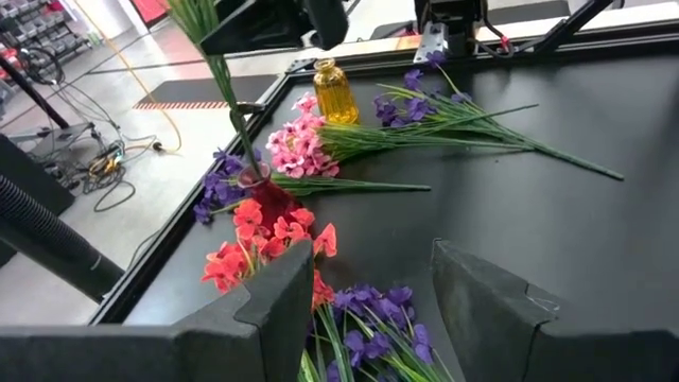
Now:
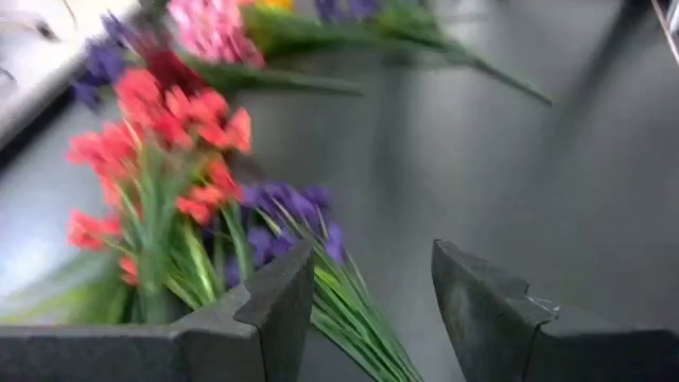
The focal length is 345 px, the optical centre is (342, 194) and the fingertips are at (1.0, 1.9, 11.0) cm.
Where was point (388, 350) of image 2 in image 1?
out of view
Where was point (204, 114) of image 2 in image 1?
[296, 227]
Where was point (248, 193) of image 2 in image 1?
[339, 297]
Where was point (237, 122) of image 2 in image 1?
[324, 232]
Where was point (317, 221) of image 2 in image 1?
[404, 321]
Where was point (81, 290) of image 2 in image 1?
out of view
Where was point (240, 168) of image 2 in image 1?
[329, 272]
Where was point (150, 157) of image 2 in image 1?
[257, 268]
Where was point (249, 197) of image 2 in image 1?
[340, 301]
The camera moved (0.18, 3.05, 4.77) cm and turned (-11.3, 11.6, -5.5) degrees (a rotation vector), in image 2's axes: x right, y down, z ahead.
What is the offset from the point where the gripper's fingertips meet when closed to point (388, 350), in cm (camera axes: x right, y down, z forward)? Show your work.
Match in image 1: out of view, so can't triangulate
Estimated depth ≈ 24.9 cm
Right of the camera = (x - centre x) × depth / focal length = (388 - 342) × 24.9 / 345 = 3.3 cm
Down from the camera = (y - centre y) × depth / focal length = (350 - 194) × 24.9 / 345 = 11.3 cm
From the fingertips = (right, down, depth) - fingertips = (3.3, 11.3, 24.9) - (1.0, 1.9, 11.0) = (2.3, 9.4, 13.9) cm
Is that point where the fingertips would close? no
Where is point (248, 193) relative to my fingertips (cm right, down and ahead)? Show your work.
Match in image 1: (339, 297)
Lens distortion: small
Corrected for the turn = (339, 297) rotated by (11.3, -11.6, 5.5) degrees = (263, 224)
Parallax in y = 224 - 193 = 31 px
Pixels from centre = 224 - 194 = 30 px
Depth = (focal length × move down - pixels from centre × move ahead) / parallax = (345 × 3.05 - 30 × 4.77) / 31 = (1052.25 - 143.1) / 31 = 909.15 / 31 = 29.3 cm
Right of the camera = (x - centre x) × depth / focal length = (248 - 342) × 29.3 / 345 = -8.0 cm
Down from the camera = (y - centre y) × depth / focal length = (193 - 194) × 29.3 / 345 = -0.1 cm
From the fingertips = (right, down, depth) - fingertips = (-8.0, -0.1, 29.3) - (1.0, 1.9, 11.0) = (-9.0, -2.0, 18.3) cm
Is that point where the fingertips would close? no
